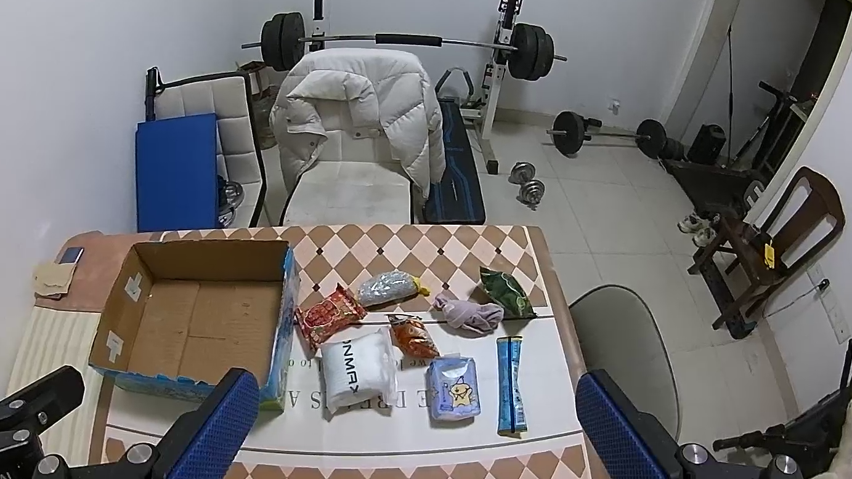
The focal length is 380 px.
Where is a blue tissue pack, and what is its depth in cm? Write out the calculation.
Position in the image: (454, 390)
Edges: (426, 391), (477, 385)
Apparent span = √((477 − 426)² + (391 − 385)²) = 51 px
Real span ≈ 8.7 cm
Distance = focal length × real span ÷ apparent span = 380 × 8.7 ÷ 51 = 64.8 cm
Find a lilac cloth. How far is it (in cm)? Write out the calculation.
Position in the image: (469, 314)
Edges: (435, 306), (499, 322)
Apparent span = √((499 − 435)² + (322 − 306)²) = 66 px
Real span ≈ 12.6 cm
Distance = focal length × real span ÷ apparent span = 380 × 12.6 ÷ 66 = 72.5 cm
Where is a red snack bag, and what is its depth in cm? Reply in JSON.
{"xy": [328, 314], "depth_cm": 66.0}
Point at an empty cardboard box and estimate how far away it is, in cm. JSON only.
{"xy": [199, 311], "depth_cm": 65.0}
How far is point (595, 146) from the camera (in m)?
2.41
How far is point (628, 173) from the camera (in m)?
2.29
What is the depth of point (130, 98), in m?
0.88
